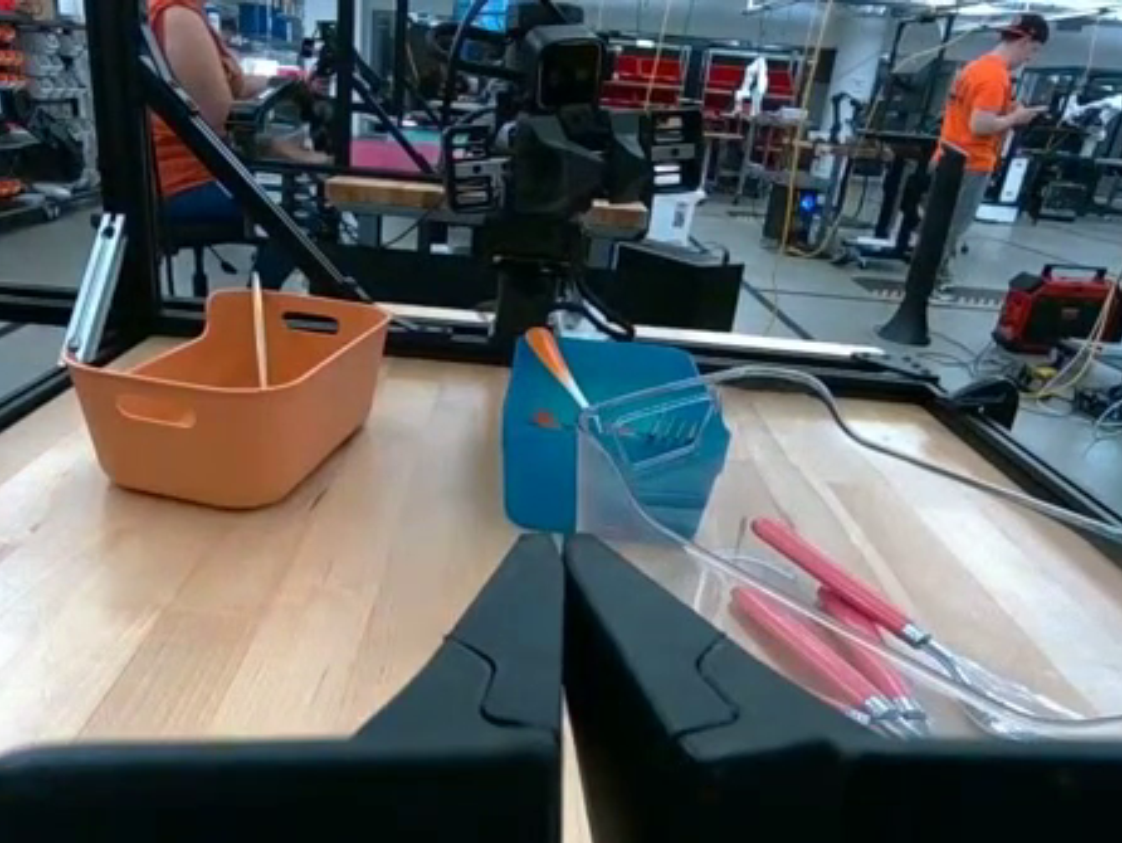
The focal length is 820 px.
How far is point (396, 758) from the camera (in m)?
0.034
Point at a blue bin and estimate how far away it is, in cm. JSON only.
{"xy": [615, 368], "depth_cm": 60.6}
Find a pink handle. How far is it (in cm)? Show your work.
Pixel: (783, 539)
Edge pixels: (754, 519), (919, 639)
Size in the image = √((919 − 754)² + (639 − 519)²) = 204 px
Real size ≈ 10.4 cm
Depth = focal length × real size ÷ size in the image = 820 × 10.4 ÷ 204 = 41.8 cm
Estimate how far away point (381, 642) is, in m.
0.368
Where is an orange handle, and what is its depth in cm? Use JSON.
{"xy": [542, 340], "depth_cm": 59.1}
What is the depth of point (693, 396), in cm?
41.4
